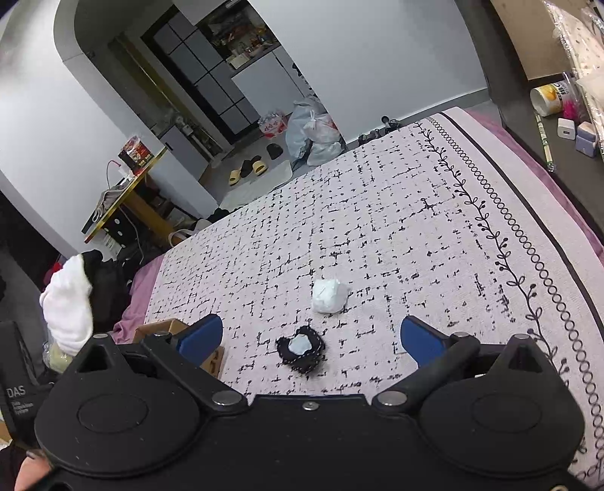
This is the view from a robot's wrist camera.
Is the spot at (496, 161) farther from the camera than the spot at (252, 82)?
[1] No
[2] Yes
1
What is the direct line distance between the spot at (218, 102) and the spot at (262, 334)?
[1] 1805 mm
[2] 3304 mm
2
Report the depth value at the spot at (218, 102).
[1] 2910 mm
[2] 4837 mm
1
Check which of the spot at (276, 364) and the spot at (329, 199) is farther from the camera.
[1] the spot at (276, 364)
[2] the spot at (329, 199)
2
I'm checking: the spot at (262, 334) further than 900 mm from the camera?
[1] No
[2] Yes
1
